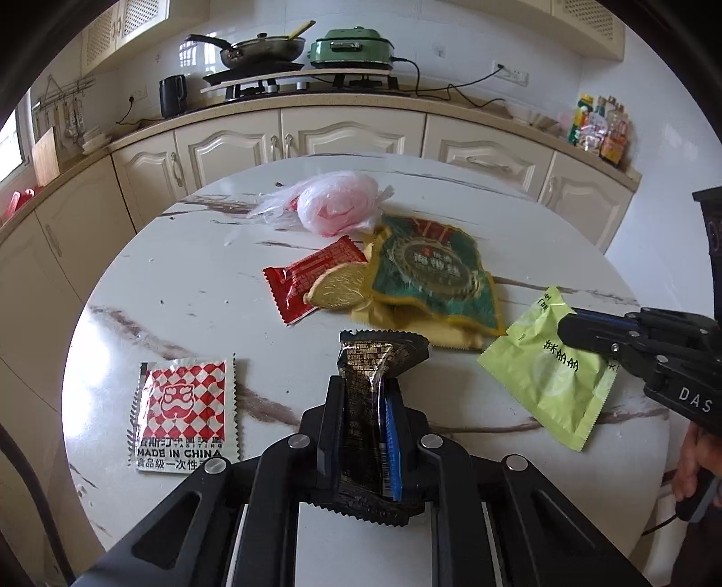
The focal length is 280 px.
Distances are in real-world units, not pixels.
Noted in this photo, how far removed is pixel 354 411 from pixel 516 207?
0.35m

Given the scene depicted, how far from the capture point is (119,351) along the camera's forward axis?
0.476ft

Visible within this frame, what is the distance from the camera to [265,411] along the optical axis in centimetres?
13.2

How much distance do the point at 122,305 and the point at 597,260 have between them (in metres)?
0.50

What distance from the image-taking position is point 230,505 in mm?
60

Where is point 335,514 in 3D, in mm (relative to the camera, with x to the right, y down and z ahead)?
(-12, 85, 101)

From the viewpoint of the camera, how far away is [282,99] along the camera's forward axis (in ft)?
2.00

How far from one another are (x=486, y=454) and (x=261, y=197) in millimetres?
322

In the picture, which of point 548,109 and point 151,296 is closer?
point 151,296

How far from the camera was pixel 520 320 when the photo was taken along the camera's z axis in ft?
0.54

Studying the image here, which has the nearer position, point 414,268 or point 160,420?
point 160,420

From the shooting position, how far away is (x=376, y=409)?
0.348 feet

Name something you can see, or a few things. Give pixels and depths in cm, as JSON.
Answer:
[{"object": "pink plastic bag", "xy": [338, 208], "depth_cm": 18.8}, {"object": "small gold packet", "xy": [336, 289], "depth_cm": 17.1}, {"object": "red wrapper", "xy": [311, 276], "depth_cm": 18.2}, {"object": "table", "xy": [189, 271], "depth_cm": 20.3}, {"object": "black wrapper", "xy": [378, 361], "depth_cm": 11.7}, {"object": "big green-and-gold pouch", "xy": [432, 276], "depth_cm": 18.7}]

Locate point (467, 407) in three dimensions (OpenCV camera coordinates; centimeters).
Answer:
(5.5, 4.8, 13.8)

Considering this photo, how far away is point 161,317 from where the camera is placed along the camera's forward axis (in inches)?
6.66

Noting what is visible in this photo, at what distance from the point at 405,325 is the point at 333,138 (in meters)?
0.76

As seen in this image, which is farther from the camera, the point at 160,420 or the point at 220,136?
the point at 220,136

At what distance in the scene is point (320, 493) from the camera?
6.7 cm
